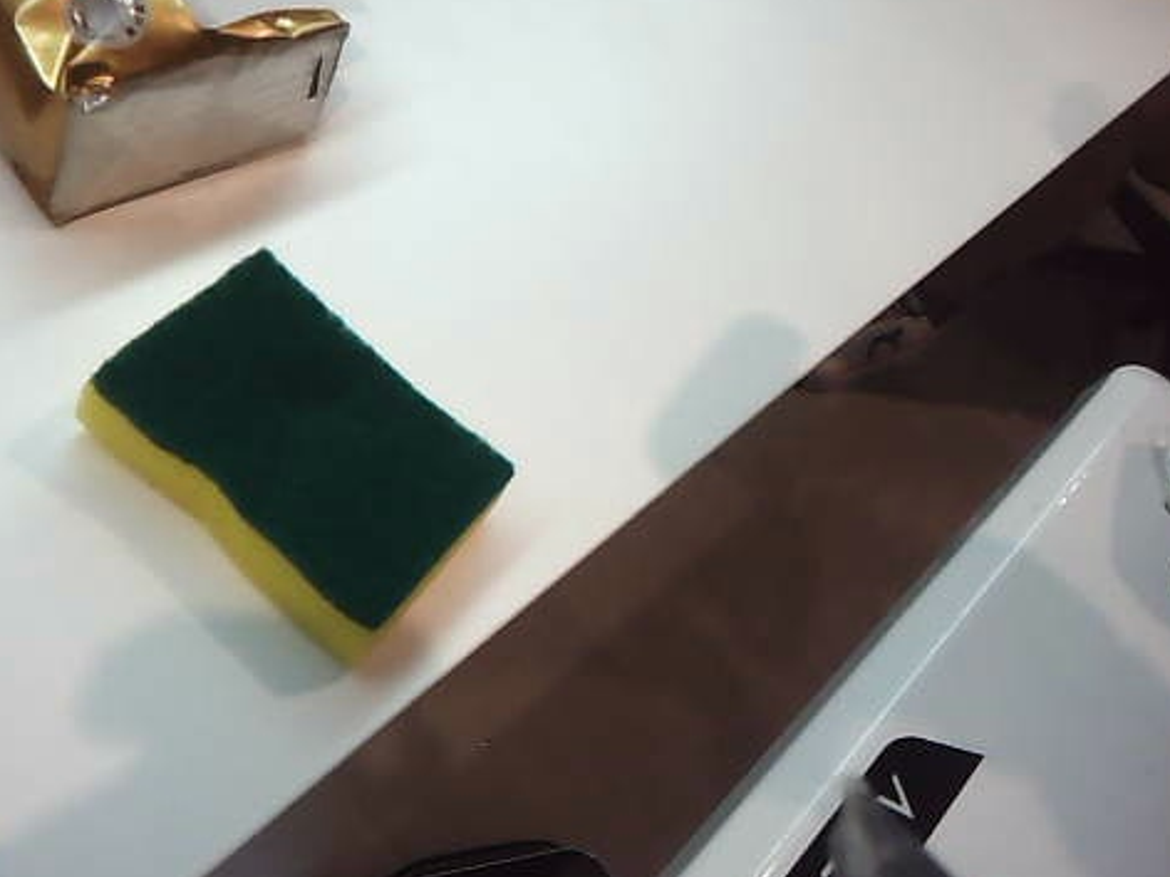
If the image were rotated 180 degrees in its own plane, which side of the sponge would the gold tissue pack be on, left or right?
right
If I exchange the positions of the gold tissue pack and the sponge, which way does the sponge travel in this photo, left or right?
left
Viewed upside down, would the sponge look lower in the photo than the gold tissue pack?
no
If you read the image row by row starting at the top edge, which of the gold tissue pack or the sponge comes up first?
the gold tissue pack
